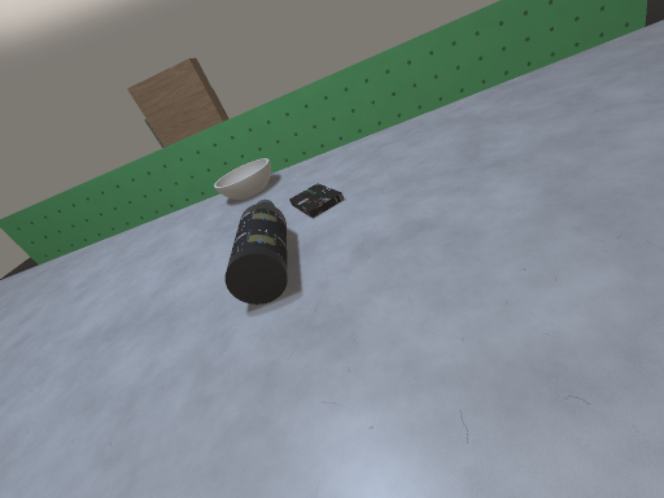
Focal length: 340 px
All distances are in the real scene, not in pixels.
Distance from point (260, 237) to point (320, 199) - 6.9 inches
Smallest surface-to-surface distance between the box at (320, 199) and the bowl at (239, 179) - 5.6 inches
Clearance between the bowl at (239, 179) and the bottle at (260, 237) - 6.8 inches
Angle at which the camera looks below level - 30 deg
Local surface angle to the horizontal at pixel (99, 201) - 90 deg
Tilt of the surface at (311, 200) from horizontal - 0 deg
